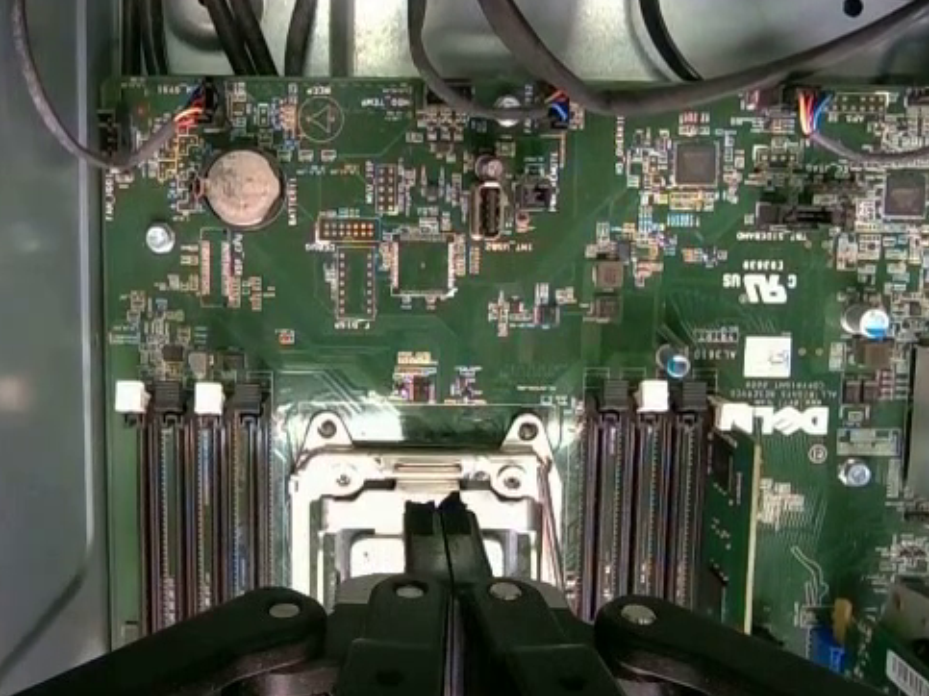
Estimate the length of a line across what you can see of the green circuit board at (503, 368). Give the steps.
Real size ≈ 22.5 cm
Opposite edges: (107, 355), (911, 383)
Size in pixels = √((911 - 107)² + (383 - 355)²) = 804 px
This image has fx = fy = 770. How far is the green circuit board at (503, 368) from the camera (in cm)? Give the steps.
Distance = focal length · real size / size in pixels = 770 · 22.5 / 804 = 21.5 cm
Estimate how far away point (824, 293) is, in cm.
21.0
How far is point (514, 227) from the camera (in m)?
0.209
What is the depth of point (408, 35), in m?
0.212
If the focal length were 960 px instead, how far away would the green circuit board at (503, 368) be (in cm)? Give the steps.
Distance = focal length · real size / size in pixels = 960 · 22.5 / 804 = 26.9 cm
